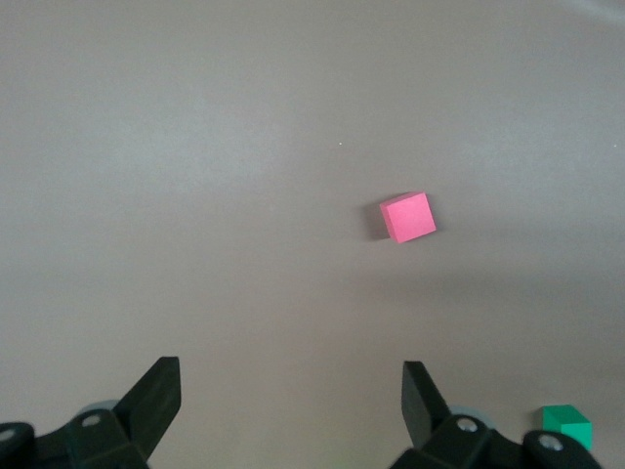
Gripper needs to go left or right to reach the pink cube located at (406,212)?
Right, judging by the image.
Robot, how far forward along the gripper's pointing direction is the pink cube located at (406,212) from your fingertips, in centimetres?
Approx. 39.5 centimetres.
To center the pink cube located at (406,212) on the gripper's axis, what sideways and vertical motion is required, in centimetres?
Shift 14.2 centimetres right and 6.6 centimetres up.
